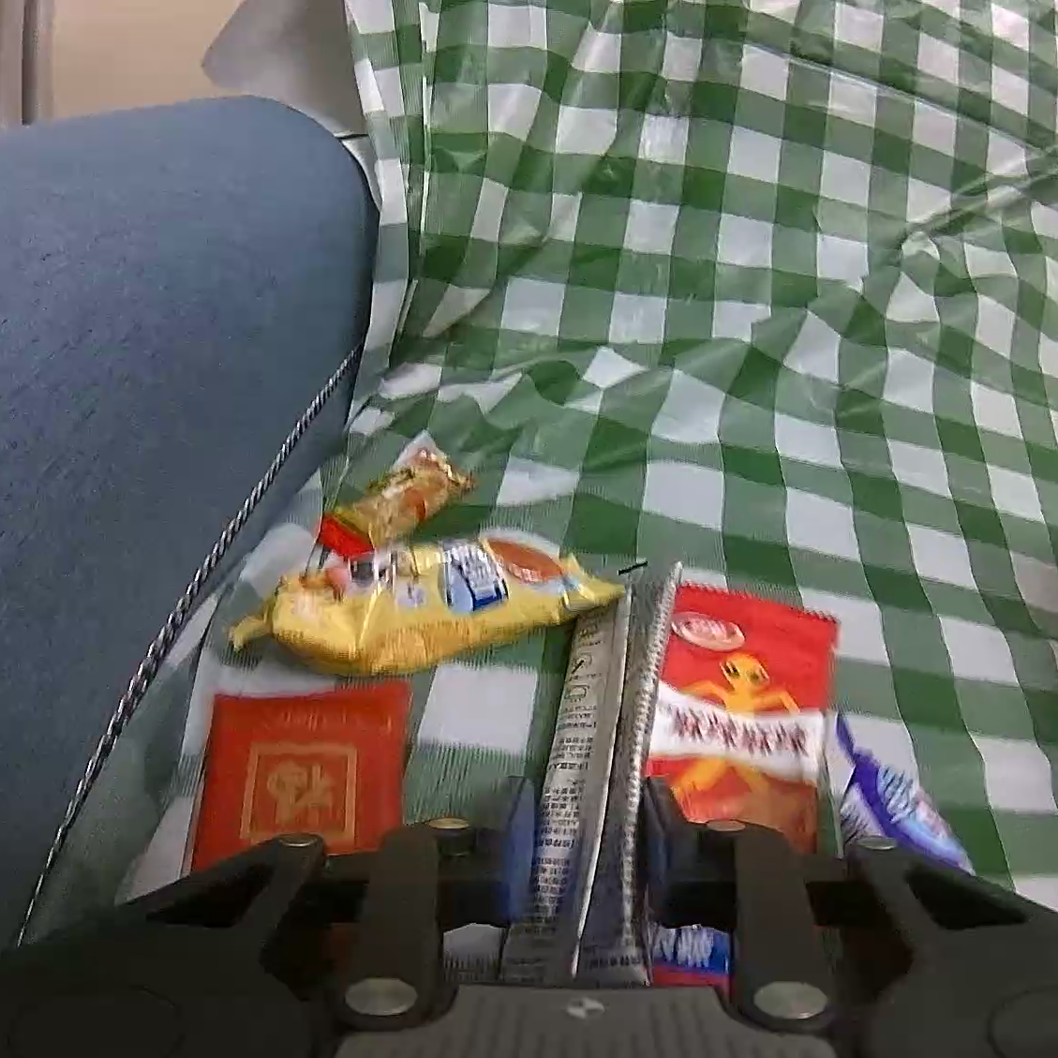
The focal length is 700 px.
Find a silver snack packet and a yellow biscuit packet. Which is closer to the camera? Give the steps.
Silver snack packet: at (601, 748), depth: about 15.6 cm
Yellow biscuit packet: at (423, 614), depth: about 19.5 cm
Comparison: 15.6 < 19.5
Answer: silver snack packet
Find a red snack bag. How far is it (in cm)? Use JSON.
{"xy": [739, 712], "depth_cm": 19.8}
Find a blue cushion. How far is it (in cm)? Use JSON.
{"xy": [66, 394], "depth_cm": 10.3}
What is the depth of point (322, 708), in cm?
17.7
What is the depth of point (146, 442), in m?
0.136
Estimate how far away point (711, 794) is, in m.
0.177
